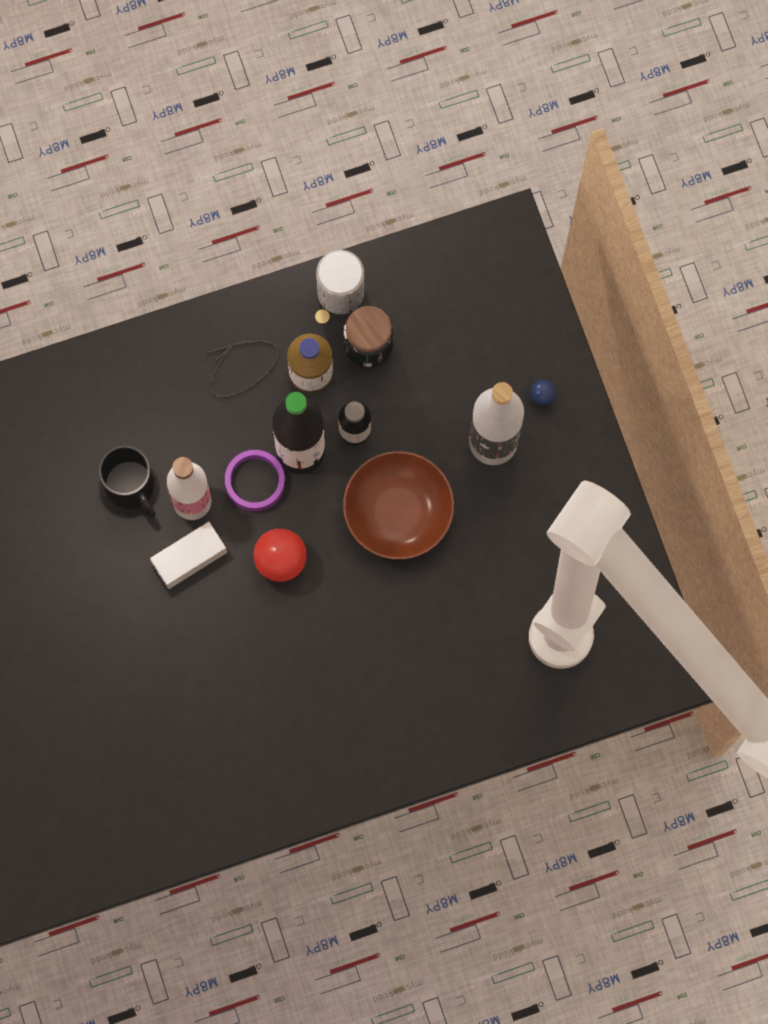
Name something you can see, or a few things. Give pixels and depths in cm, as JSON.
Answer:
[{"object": "can", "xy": [340, 282], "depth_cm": 437.4}, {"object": "ball", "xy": [543, 392], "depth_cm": 441.1}]

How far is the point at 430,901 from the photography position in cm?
515.0

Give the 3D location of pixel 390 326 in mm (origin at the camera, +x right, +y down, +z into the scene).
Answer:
(10, -287, 4371)

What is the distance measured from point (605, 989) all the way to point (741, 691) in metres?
1.566

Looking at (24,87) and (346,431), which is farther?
(24,87)

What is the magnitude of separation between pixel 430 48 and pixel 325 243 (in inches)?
17.57

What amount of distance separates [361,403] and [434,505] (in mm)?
198

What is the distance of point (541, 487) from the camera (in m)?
4.419

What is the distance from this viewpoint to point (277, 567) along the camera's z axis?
4319 mm

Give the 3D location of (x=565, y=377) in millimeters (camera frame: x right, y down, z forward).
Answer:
(286, -212, 4458)

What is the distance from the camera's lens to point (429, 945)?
513.3 cm

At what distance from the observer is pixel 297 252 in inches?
213.20

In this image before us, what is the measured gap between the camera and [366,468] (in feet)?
14.402

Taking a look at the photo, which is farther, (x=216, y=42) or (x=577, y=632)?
(x=216, y=42)

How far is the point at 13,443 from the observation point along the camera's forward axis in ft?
14.530

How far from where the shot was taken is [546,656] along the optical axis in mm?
4326

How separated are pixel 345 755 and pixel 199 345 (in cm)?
69.1
